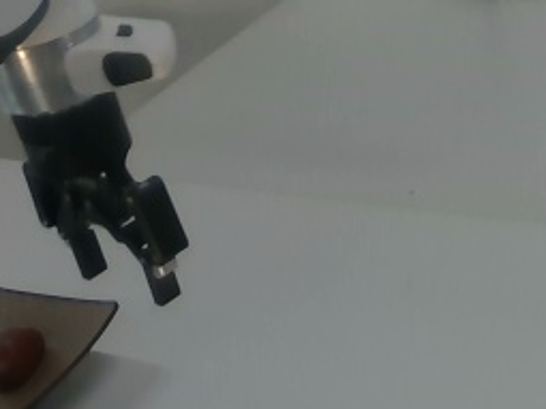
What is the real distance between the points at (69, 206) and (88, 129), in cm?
8.1
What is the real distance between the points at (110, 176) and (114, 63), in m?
0.09
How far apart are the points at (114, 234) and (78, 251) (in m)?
0.09
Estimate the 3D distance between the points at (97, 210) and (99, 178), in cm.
2.5
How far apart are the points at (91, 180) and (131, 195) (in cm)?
4.6
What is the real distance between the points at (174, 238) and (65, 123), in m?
0.11
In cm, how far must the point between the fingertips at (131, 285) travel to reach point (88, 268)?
4.5
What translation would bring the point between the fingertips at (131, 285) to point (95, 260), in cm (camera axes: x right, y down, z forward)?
-3.3, -2.0, 2.3
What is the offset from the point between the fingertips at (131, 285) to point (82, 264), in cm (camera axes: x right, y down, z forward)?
-4.2, -1.7, 1.5
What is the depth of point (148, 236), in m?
0.93
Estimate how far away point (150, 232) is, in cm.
92.5
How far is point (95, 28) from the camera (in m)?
0.90
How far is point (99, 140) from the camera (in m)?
0.92
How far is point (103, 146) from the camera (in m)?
0.92
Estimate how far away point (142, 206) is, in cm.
91.8
